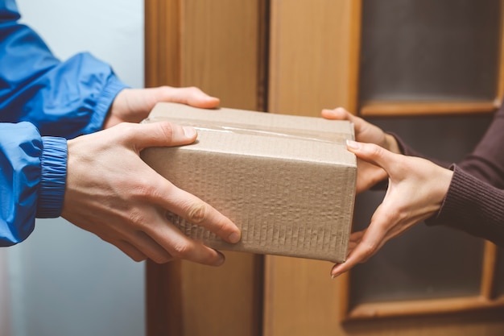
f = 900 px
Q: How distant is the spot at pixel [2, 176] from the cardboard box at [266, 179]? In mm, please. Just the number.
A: 237
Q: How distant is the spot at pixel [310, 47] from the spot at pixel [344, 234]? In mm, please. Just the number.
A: 383
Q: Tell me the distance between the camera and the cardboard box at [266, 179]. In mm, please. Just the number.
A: 803
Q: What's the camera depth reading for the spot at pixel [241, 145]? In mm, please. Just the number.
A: 808
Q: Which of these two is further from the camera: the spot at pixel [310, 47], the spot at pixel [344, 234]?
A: spot at pixel [310, 47]
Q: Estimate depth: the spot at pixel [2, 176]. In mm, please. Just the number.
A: 808
